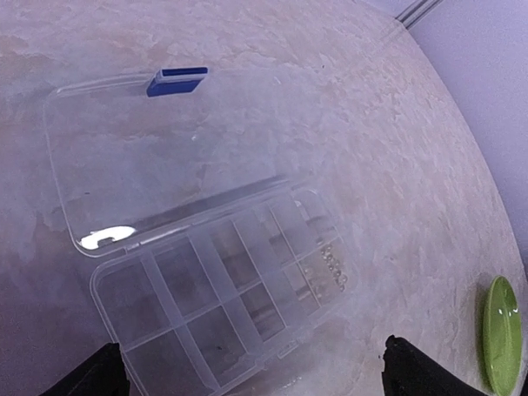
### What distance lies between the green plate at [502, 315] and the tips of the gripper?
375 millimetres.

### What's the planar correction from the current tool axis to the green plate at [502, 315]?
316 millimetres to the right, 156 millimetres down.

